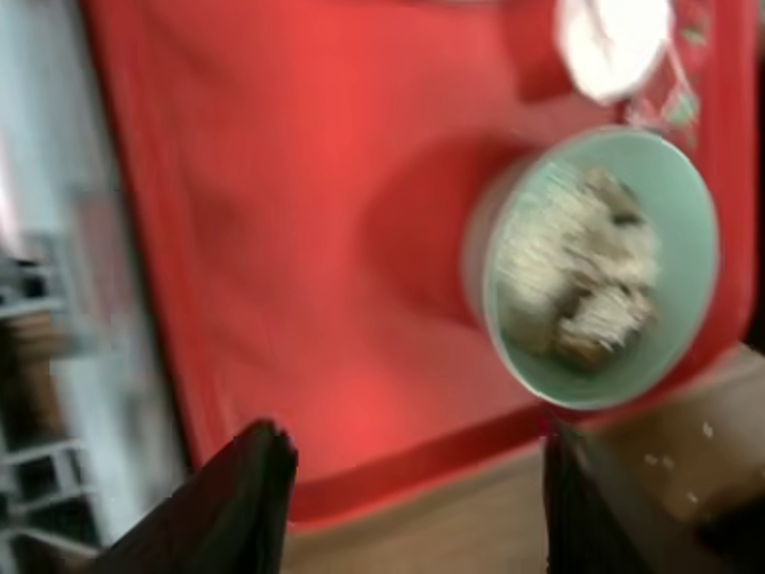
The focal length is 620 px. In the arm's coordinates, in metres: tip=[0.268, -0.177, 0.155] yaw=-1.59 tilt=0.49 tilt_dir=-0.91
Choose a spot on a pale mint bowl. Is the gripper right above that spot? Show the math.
Pale mint bowl: at (643, 161)
Spot straight below the gripper: (255, 254)
Offset right in the picture ≈ 0.166 m
Offset up in the picture ≈ 0.038 m
Picture right, in the arm's axes = (cos(yaw), sin(yaw)) = (cos(-1.59), sin(-1.59)) = (-0.019, -1.000)
Picture up, in the arm's axes = (-sin(yaw), cos(yaw)) = (1.000, -0.019)
Move = offset right · picture right + offset up · picture up = 0.166 · (-0.019, -1.000) + 0.038 · (1.000, -0.019) = (0.035, -0.167) m
Target = tip + move = (0.268, -0.177) + (0.035, -0.167) = (0.303, -0.344) m
Length of the move = √(0.035² + (-0.167)²) = 0.171 m
Lined up (within 0.02 m)? 0.171 ≥ 0.02, so no
